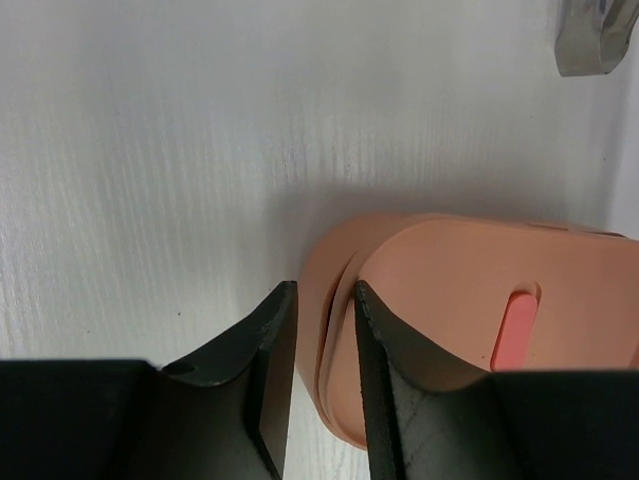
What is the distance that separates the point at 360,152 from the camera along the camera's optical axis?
7.59 inches

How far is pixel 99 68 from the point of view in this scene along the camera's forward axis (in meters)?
0.150

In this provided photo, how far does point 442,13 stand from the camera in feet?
0.622

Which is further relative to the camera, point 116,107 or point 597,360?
point 597,360

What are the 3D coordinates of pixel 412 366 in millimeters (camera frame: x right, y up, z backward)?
(17, -23, -75)

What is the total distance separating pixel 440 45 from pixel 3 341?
0.227m

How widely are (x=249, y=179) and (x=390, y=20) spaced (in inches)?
3.73

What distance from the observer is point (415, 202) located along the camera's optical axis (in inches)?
8.28

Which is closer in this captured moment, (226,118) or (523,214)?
(226,118)

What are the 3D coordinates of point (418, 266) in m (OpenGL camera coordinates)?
(0.037, -0.010, -0.155)

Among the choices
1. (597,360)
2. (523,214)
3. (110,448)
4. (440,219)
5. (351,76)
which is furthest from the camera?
(523,214)

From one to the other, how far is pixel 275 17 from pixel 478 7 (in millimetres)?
101

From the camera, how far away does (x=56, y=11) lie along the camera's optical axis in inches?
5.56

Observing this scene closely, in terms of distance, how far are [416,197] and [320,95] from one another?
0.071 m

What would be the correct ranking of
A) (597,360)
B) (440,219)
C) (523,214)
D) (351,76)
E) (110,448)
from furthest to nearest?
1. (523,214)
2. (597,360)
3. (351,76)
4. (440,219)
5. (110,448)

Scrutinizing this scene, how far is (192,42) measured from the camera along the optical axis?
0.158 m

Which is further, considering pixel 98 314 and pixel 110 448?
pixel 98 314

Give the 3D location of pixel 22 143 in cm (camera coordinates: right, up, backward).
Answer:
(-10.7, 3.5, -14.8)

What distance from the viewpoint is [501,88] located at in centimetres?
21.1

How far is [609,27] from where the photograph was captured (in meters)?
0.197

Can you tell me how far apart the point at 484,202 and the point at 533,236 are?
0.059 m

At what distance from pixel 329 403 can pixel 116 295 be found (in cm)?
9.8

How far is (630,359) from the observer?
21.9cm
